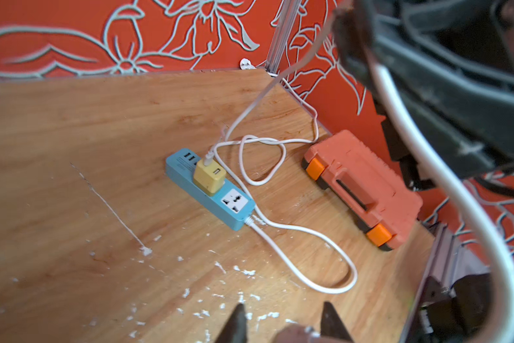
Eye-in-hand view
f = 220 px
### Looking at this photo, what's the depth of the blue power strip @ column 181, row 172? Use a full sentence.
In this image, the depth of the blue power strip @ column 181, row 172 is roughly 35.5cm.

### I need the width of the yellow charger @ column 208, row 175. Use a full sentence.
The yellow charger @ column 208, row 175 has a width of 4.7cm.

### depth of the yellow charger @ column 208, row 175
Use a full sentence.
In camera coordinates, the yellow charger @ column 208, row 175 has a depth of 31.8cm.

